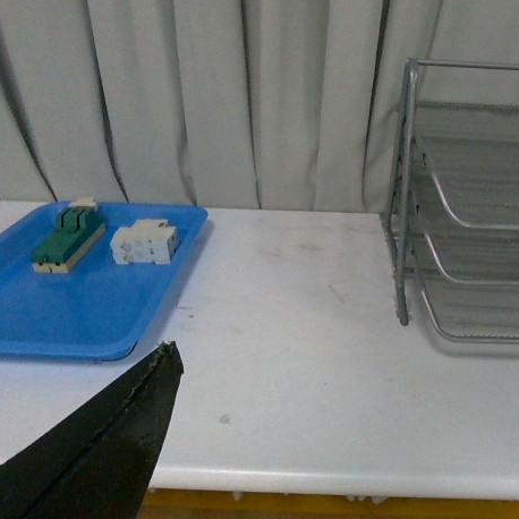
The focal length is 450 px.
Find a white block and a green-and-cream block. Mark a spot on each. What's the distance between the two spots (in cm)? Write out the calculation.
White block: pixel (142, 245), depth: about 60.5 cm
Green-and-cream block: pixel (67, 239), depth: about 61.2 cm
Gap in the image plane: about 10.6 cm
Depth gap = 61.2 - 60.5 = 0.7 cm
Straight-line distance = sqrt(gap in the image plane^2 + depth gap^2) = sqrt(10.6^2 + 0.7^2) = 10.6 cm
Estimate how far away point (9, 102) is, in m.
0.664
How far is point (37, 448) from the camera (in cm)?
6.7
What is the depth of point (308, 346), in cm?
48.0
